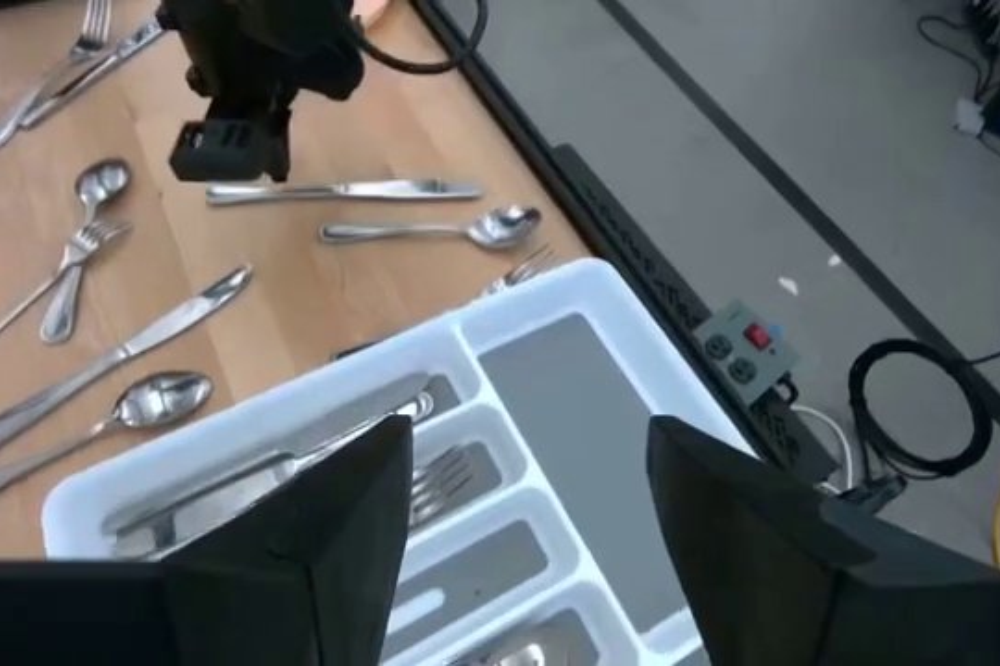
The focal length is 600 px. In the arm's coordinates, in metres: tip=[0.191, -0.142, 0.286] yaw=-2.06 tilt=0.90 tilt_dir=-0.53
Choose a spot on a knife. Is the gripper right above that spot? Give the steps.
Knife: at (350, 189)
Going straight down, the gripper lands at: (465, 613)
Error right in the image ≈ -0.101 m
Error up in the image ≈ 0.327 m
Image right, in the arm's axes = (cos(yaw), sin(yaw)) = (cos(-2.06), sin(-2.06)) = (-0.470, -0.883)
Image up, in the arm's axes = (-sin(yaw), cos(yaw)) = (0.883, -0.470)
Move = error right · image right + error up · image up = -0.101 · (-0.470, -0.883) + 0.327 · (0.883, -0.470) = (0.336, -0.065) m
Goal = tip + move = (0.191, -0.142) + (0.336, -0.065) = (0.527, -0.207) m
Distance to move = √(0.336² + (-0.065)²) = 0.342 m
Lined up (within 0.02 m)? 0.342 ≥ 0.02, so no
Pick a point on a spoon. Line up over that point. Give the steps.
Spoon: at (434, 230)
Going straight down, the gripper lands at: (465, 613)
Error right in the image ≈ -0.029 m
Error up in the image ≈ 0.287 m
Image right, in the arm's axes = (cos(yaw), sin(yaw)) = (cos(-2.06), sin(-2.06)) = (-0.470, -0.883)
Image up, in the arm's axes = (-sin(yaw), cos(yaw)) = (0.883, -0.470)
Move = error right · image right + error up · image up = -0.029 · (-0.470, -0.883) + 0.287 · (0.883, -0.470) = (0.267, -0.109) m
Goal = tip + move = (0.191, -0.142) + (0.267, -0.109) = (0.458, -0.251) m
Distance to move = √(0.267² + (-0.109)²) = 0.288 m
Lined up to begin with (within 0.02 m)? 0.288 ≥ 0.02, so no
